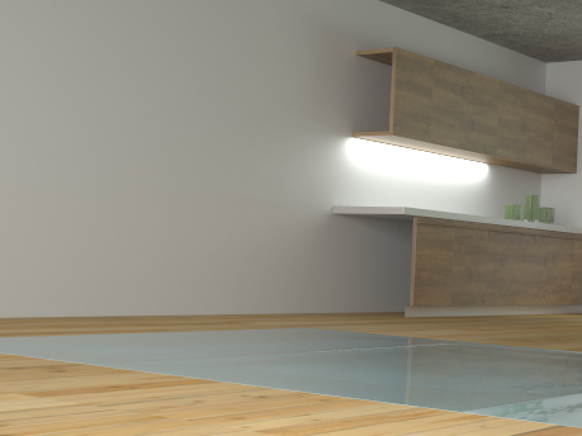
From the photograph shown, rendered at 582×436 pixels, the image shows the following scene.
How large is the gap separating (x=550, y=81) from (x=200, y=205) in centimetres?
491

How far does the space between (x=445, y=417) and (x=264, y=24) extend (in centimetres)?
543

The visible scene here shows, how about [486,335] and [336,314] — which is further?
[336,314]

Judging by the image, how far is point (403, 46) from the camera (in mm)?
9122

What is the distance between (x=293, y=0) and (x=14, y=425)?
600cm

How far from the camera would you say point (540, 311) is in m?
9.80

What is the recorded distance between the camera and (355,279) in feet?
28.4

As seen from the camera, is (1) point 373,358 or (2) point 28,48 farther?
(2) point 28,48

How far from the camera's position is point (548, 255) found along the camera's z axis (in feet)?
32.0

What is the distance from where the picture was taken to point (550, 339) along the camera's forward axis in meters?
6.19

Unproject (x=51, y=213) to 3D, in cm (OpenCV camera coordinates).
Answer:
(-134, -2, 652)

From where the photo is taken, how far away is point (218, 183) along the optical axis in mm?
7525

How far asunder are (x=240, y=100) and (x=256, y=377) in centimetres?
429

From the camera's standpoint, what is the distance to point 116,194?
6870 mm

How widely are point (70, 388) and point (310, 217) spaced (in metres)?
5.18

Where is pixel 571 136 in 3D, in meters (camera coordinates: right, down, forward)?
(2.68, -0.79, 10.61)

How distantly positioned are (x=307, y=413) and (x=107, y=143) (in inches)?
169

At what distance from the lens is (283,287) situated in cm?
802

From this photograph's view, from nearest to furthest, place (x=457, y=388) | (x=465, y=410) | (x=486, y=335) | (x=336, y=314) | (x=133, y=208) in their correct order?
(x=465, y=410) < (x=457, y=388) < (x=486, y=335) < (x=133, y=208) < (x=336, y=314)

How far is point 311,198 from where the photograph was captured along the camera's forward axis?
27.1 feet

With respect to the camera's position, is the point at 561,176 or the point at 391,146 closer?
the point at 391,146

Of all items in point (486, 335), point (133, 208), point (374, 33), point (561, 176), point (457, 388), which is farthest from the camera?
point (561, 176)

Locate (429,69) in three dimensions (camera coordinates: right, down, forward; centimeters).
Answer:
(108, -116, 872)
